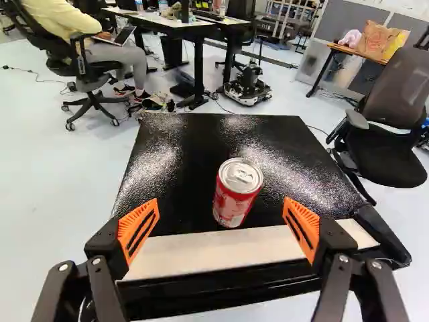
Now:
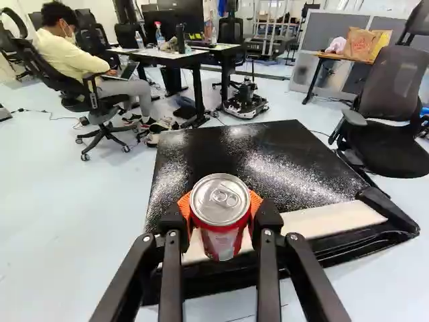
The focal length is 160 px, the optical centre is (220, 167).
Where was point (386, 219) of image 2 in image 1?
[378, 244]
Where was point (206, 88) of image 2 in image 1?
[208, 66]
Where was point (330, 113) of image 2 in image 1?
[332, 110]
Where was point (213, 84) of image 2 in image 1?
[216, 63]
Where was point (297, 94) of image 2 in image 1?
[303, 85]
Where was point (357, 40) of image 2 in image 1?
[373, 36]
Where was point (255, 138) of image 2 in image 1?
[251, 132]
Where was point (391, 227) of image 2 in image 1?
[382, 253]
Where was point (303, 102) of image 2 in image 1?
[307, 95]
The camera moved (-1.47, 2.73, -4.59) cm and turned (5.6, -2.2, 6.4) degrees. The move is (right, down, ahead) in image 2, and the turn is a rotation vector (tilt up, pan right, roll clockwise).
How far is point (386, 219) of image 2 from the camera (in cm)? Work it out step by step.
Match in image 1: (378, 244)
Lens distortion: too large to triangulate
Estimated depth ≈ 28.2 cm
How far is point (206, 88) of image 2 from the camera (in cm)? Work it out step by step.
Match in image 1: (208, 66)
Lens distortion: small
Corrected for the turn = (208, 66) rotated by (-5.6, 2.2, -6.4) degrees = (205, 88)
Disparity in x = 205 − 206 = -1 px, too small to triangulate
Estimated depth ≈ 335.1 cm
